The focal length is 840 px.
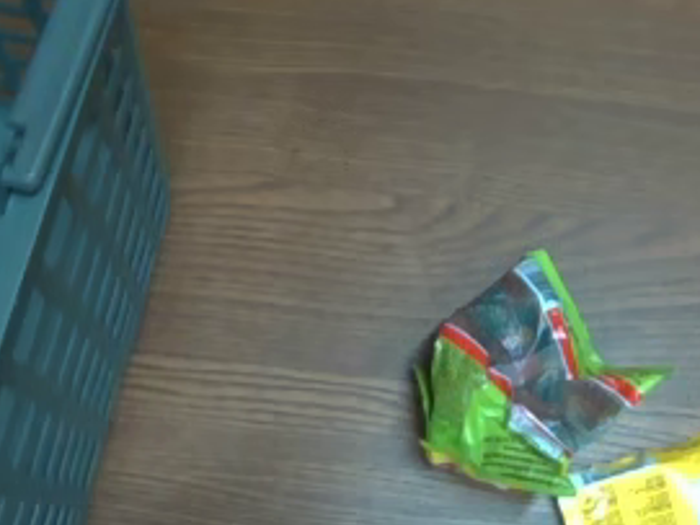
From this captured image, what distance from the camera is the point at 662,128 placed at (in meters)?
0.571

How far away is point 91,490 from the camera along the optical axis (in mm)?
468

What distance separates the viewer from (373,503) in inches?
19.32

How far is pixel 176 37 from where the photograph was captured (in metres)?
0.600

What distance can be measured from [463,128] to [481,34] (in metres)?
0.075

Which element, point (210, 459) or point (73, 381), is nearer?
point (73, 381)

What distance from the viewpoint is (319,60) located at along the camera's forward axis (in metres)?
0.592

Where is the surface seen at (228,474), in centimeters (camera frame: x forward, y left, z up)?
(49.9, 7.0, -12.5)

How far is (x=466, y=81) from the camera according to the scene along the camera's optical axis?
1.921ft

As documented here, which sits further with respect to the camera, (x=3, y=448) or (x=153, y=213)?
(x=153, y=213)

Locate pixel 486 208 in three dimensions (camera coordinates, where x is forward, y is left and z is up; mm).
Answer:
(553, -92, 36)

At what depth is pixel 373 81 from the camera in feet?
1.923

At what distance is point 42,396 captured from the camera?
0.341 m

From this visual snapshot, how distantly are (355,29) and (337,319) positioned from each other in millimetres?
211

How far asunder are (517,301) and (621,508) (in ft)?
0.448

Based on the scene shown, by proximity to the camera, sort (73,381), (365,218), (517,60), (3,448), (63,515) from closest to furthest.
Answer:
(3,448) < (73,381) < (63,515) < (365,218) < (517,60)

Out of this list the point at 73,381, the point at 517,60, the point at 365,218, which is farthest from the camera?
the point at 517,60

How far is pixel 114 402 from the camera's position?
18.74 inches

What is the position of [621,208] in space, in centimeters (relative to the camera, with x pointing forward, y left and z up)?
(55.1, -18.3, 3.7)

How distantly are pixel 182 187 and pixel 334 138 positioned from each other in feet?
0.342

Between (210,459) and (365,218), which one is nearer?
(210,459)

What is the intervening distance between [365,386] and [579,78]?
266 mm

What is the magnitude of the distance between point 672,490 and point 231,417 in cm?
26.7
